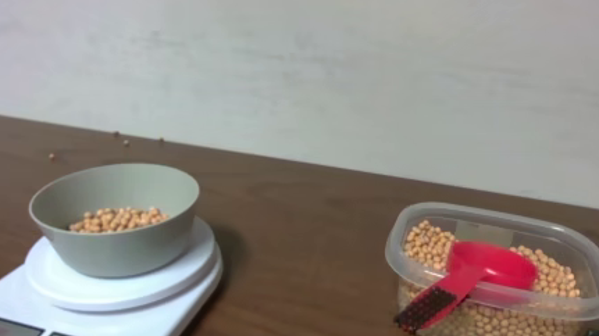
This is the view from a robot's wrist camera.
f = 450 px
What's the grasp width for the bowl at (122, 254)? A rough figure will do.
Roughly 110 millimetres
what is distance of the bowl at (122, 254) to the camera
A rough figure will do.
Roughly 313 millimetres
